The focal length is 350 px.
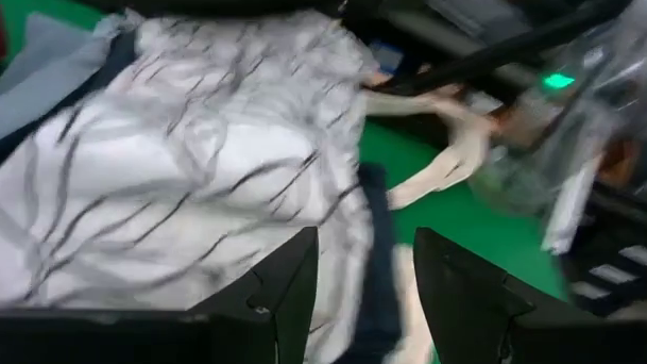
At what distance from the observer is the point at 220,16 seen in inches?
9.67

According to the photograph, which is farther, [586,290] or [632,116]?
[586,290]

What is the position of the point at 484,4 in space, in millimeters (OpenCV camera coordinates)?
(391, -429, 826)

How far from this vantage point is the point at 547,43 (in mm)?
331

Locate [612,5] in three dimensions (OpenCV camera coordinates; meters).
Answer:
(0.247, -0.150, 0.291)

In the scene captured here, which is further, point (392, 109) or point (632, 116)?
point (392, 109)

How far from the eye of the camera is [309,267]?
3.37 inches

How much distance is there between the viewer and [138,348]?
36mm

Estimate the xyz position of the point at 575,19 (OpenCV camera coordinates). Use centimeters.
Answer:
(23.1, -14.9, 31.2)

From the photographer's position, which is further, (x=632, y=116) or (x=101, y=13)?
(x=101, y=13)

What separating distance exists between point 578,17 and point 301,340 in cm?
38.0

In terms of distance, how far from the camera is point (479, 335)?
0.214ft

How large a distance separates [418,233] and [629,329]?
2.55 inches

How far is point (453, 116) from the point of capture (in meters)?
0.398

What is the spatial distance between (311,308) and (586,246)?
0.495m

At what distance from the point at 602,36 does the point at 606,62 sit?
2.2cm

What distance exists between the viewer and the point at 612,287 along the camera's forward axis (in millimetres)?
466

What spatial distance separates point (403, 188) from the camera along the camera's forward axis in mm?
334

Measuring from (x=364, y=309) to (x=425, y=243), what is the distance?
0.073m

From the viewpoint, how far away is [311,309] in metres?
0.093

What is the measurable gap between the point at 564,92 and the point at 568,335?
1.136ft
